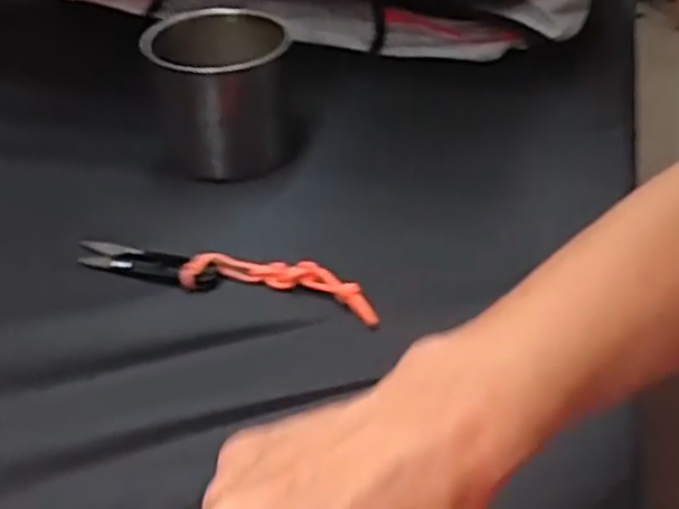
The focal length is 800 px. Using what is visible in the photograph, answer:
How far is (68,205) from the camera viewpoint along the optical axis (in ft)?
1.797

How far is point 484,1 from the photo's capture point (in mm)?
632

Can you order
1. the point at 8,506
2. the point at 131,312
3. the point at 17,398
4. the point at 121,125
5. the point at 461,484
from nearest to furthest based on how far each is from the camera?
the point at 461,484, the point at 8,506, the point at 17,398, the point at 131,312, the point at 121,125

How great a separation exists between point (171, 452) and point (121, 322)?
0.107 m

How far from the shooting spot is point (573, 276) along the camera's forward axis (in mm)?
305

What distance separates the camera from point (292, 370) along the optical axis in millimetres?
443

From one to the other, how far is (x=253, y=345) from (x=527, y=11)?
377 millimetres

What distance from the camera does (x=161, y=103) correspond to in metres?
0.607

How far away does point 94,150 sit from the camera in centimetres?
63.9

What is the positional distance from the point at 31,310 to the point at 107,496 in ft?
0.475

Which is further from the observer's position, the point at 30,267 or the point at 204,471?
the point at 30,267

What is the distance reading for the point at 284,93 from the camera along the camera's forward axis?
0.637 metres

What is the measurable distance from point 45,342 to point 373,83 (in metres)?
0.363

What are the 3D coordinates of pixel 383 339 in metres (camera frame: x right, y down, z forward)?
(0.025, 0.048, 0.457)

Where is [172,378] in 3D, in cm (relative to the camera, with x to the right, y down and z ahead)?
(-8.8, 6.5, 44.2)

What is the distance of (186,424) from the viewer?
1.374 ft

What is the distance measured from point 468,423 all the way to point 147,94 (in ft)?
1.472

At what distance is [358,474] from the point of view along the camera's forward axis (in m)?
0.255

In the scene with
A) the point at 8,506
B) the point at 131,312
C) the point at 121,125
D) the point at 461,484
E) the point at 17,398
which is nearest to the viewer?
the point at 461,484

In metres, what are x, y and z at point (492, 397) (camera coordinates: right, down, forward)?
(0.051, 0.047, 0.268)

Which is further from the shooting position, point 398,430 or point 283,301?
point 283,301

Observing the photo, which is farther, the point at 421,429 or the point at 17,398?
the point at 17,398

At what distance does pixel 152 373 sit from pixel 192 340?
2.9 centimetres
